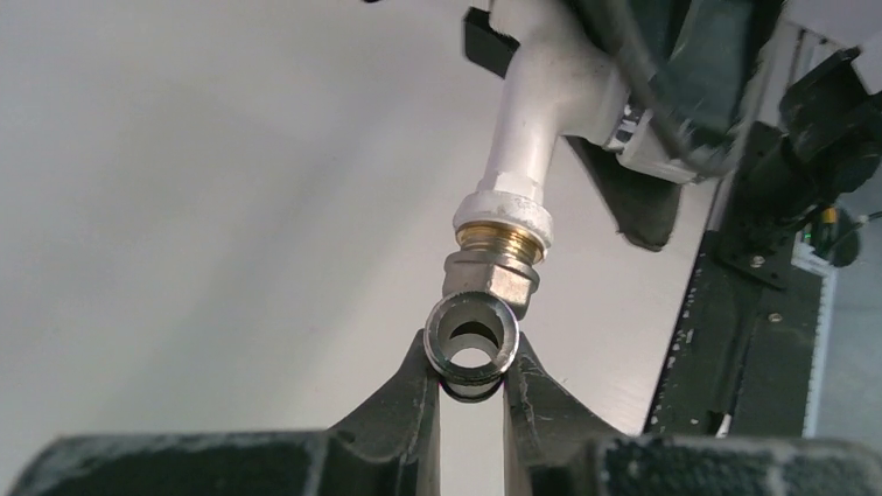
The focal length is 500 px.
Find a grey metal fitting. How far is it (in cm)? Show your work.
Position in the image: (481, 271)
Opposite edges: (445, 266), (532, 293)
Span in the image = √((532 - 445)² + (293 - 266)²) = 91 px
Actual span ≈ 2.4 cm
Depth = focal length · actual span / span in the image = 500 · 2.4 / 91 = 13.2 cm
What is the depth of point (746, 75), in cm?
13.2
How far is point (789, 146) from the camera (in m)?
0.431
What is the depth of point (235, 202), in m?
0.412
